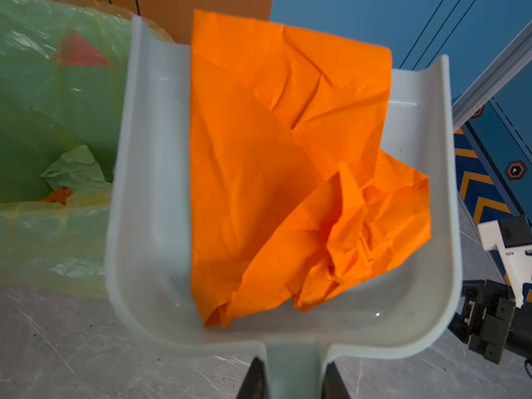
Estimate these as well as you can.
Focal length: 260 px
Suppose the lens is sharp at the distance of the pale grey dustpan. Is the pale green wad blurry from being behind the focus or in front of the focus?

behind the focus

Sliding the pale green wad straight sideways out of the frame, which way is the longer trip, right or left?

right

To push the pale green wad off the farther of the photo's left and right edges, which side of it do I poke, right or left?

left

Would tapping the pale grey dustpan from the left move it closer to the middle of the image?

yes

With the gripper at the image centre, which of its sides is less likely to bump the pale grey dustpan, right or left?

right

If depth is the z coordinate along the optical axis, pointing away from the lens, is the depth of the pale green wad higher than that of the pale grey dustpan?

yes

